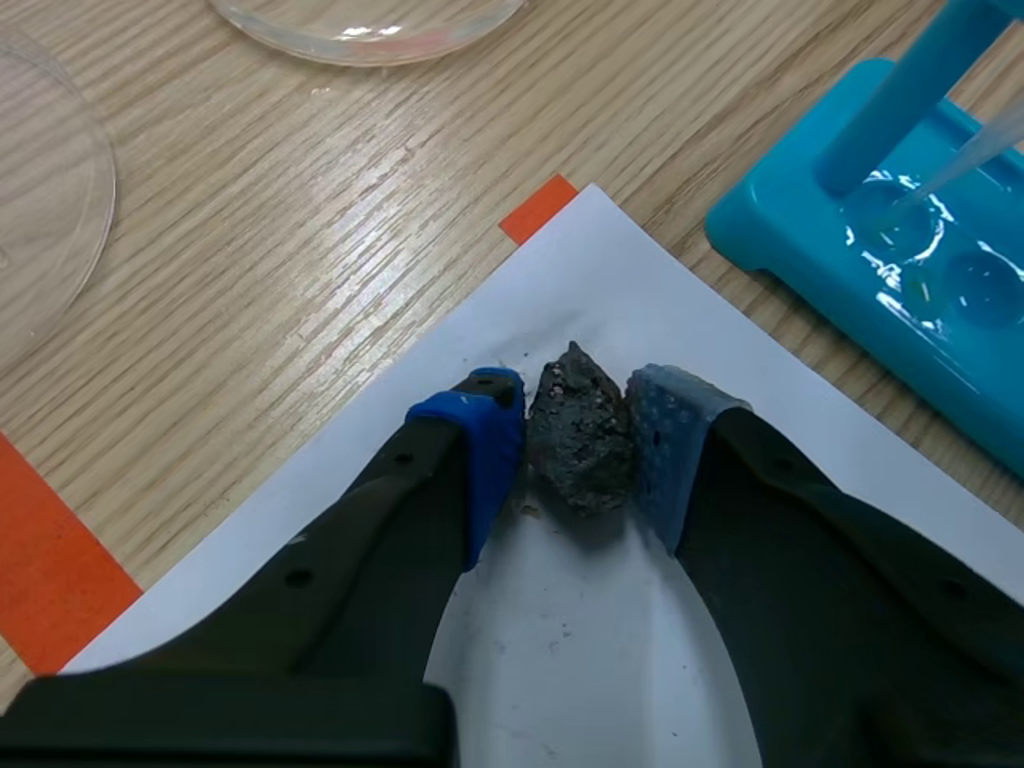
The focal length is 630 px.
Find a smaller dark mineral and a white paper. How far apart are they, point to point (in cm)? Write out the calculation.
Smaller dark mineral: at (578, 428), depth ≈ 12.1 cm
White paper: at (581, 655), depth ≈ 10.7 cm
Difference in the image plane ≈ 3.8 cm
Depth difference = 12.1 − 10.7 = 1.4 cm
Straight-line distance = √(difference in the image plane² + depth difference²) = √(3.8² + 1.4²) = 4.0 cm
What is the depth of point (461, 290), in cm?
12.7
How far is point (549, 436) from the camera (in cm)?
12.2
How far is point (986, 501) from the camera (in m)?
0.120
